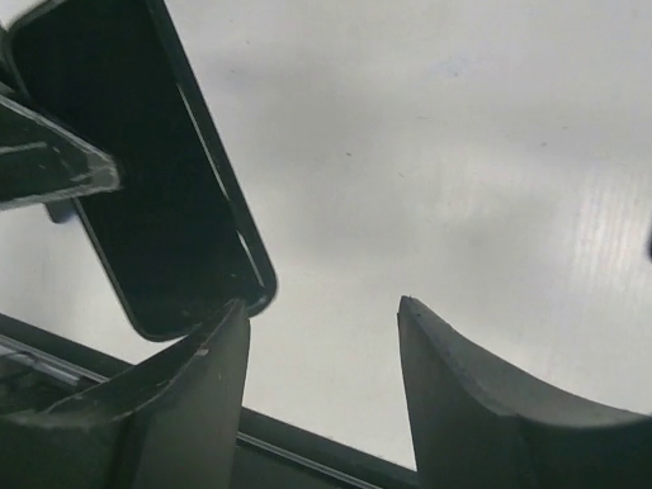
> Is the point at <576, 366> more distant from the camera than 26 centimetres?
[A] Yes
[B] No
[A]
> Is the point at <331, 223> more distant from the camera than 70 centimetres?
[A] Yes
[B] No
[B]
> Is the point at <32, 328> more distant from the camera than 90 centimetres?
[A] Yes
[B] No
[B]
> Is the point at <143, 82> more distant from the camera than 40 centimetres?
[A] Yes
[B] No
[B]
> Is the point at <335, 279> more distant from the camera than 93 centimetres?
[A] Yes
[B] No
[B]
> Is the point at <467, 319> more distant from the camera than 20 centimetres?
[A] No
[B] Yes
[B]
